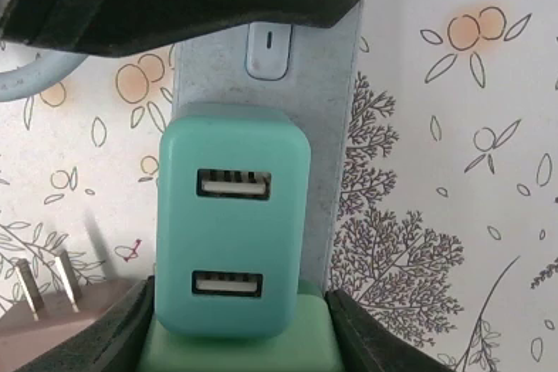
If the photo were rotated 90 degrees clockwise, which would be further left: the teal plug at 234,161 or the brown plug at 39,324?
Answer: The brown plug
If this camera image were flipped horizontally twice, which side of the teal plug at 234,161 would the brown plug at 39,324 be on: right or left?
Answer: Left
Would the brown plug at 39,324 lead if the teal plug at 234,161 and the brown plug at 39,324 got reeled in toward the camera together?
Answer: No
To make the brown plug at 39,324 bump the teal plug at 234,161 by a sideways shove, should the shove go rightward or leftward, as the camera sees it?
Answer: Rightward
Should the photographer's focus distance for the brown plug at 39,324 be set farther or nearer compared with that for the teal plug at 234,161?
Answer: Farther
